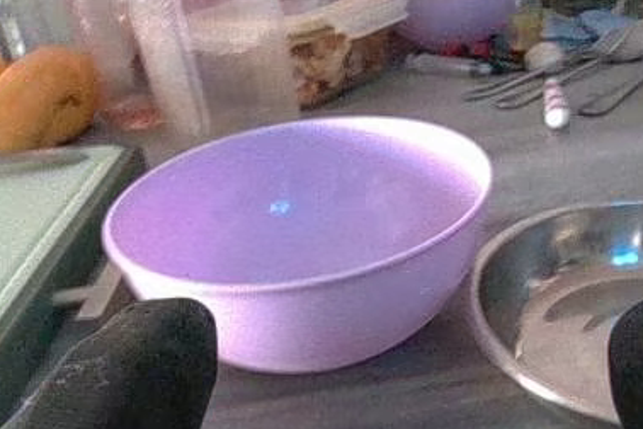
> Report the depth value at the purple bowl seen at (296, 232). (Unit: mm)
approx. 302 mm
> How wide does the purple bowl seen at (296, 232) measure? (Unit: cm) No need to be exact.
approx. 11 cm
